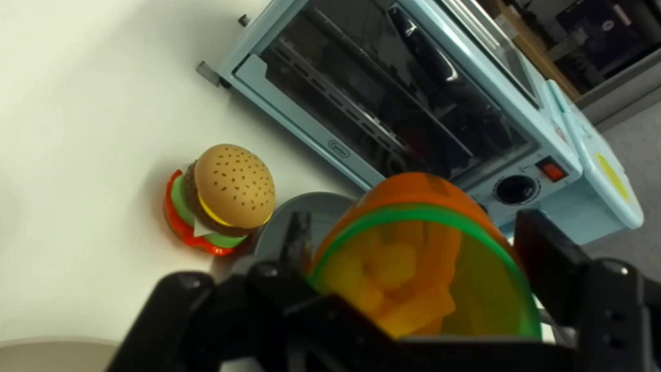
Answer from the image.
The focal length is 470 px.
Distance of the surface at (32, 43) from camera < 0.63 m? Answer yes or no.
Yes.
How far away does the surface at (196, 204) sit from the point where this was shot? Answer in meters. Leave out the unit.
0.315
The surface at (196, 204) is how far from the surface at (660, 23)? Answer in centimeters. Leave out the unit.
270.0
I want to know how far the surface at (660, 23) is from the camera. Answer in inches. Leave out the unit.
89.5
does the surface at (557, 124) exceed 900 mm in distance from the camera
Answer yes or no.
No.
